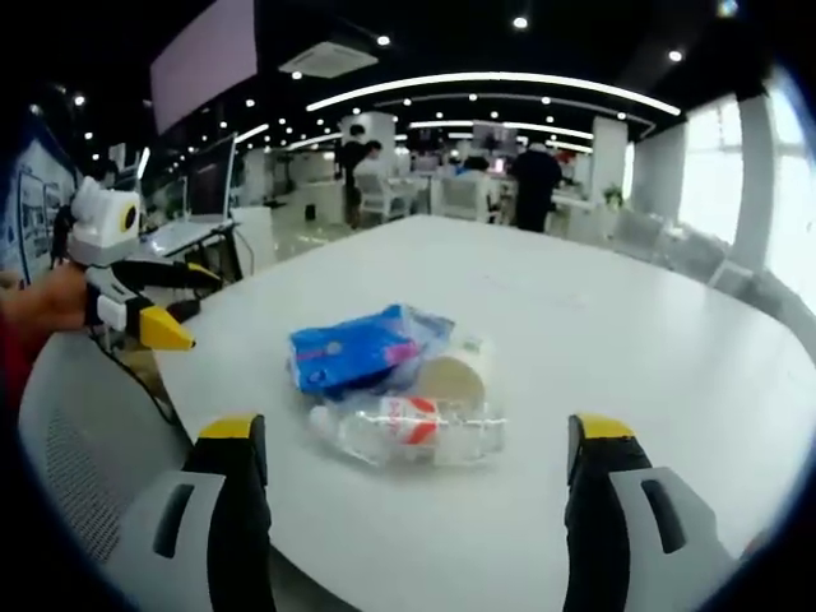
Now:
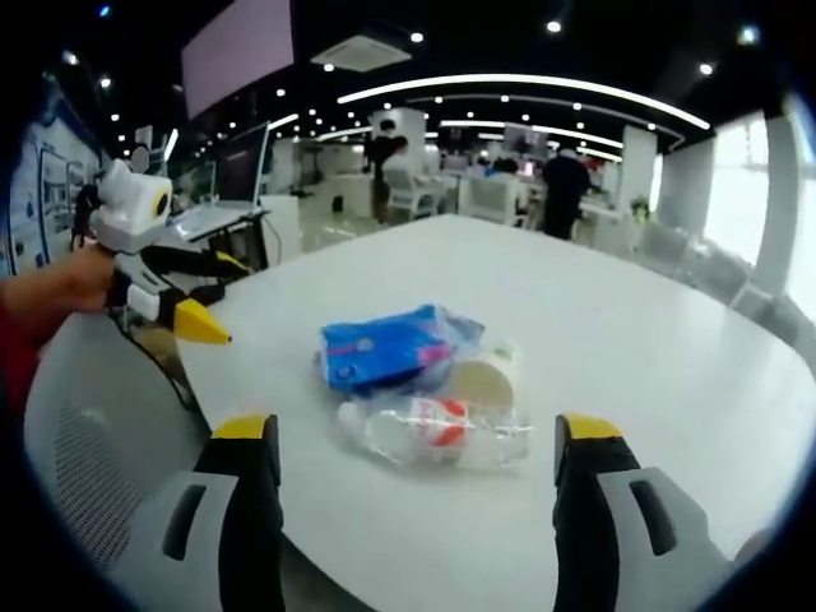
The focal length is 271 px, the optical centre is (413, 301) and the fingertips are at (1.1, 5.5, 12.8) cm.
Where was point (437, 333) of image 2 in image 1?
[403, 331]
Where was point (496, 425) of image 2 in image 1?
[468, 419]
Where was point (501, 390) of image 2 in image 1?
[471, 385]
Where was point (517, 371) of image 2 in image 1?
[487, 364]
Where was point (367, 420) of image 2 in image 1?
[341, 422]
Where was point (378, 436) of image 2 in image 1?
[351, 438]
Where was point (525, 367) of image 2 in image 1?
[497, 360]
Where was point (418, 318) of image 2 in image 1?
[385, 318]
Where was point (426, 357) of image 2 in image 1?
[392, 356]
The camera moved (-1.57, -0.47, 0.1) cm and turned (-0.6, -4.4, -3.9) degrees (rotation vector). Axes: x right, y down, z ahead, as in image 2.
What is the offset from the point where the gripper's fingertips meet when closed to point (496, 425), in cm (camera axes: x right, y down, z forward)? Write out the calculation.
In image 1: (468, 419)
Lens distortion: too large to triangulate
Estimated depth ≈ 20.2 cm
Right of the camera ≈ 6.9 cm
Down from the camera ≈ 10.4 cm
Offset = (right, down, depth) − fingertips = (6.9, 10.4, 20.2) − (1.1, 5.5, 12.8) = (5.8, 4.9, 7.4) cm
Between the fingers? no
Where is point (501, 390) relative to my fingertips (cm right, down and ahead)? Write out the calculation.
In image 1: (471, 385)
Lens distortion: too large to triangulate
Estimated depth ≈ 24.2 cm
Right of the camera ≈ 8.5 cm
Down from the camera ≈ 8.7 cm
Offset = (right, down, depth) − fingertips = (8.5, 8.7, 24.2) − (1.1, 5.5, 12.8) = (7.4, 3.2, 11.4) cm
Between the fingers? no
